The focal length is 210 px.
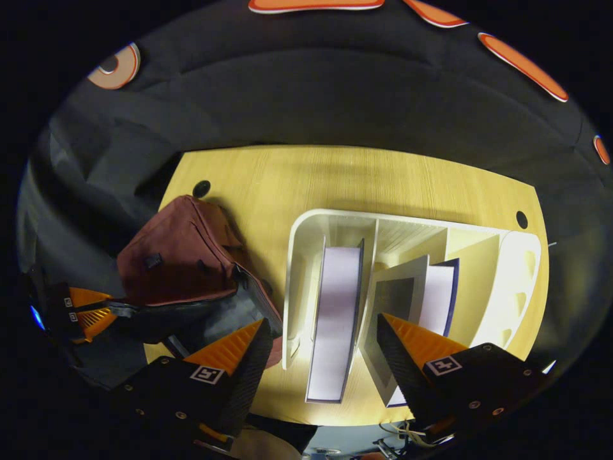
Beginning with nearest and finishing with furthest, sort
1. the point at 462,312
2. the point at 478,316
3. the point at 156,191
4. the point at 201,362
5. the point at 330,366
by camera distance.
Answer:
the point at 201,362 < the point at 330,366 < the point at 478,316 < the point at 462,312 < the point at 156,191

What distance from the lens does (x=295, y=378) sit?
34.1 centimetres

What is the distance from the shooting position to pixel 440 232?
202mm

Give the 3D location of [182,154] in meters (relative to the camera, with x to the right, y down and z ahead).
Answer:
(-0.380, -0.265, 0.510)

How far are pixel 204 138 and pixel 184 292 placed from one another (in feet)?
1.228

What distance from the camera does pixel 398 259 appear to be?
1.139 feet

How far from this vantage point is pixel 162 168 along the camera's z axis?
1.501ft

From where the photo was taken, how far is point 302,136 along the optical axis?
1.304ft

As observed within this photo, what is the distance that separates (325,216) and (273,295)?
0.786 feet

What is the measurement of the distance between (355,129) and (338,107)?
3.28 inches

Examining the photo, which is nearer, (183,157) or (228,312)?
(228,312)

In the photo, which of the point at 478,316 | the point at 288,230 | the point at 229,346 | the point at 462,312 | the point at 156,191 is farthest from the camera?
the point at 156,191

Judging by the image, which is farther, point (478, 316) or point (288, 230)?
point (288, 230)

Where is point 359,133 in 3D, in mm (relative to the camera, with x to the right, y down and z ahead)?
(102, -216, 357)

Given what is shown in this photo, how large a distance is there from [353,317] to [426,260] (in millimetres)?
74

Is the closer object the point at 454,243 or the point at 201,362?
the point at 201,362

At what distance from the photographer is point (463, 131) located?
0.233 metres

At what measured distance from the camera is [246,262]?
382 mm

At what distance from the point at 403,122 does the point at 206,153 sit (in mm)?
511

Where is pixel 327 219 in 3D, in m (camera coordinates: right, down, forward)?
(0.023, -0.013, 0.224)

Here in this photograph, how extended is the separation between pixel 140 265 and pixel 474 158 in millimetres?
753

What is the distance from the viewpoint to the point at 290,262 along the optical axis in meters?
0.224

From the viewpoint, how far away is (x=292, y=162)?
464 millimetres
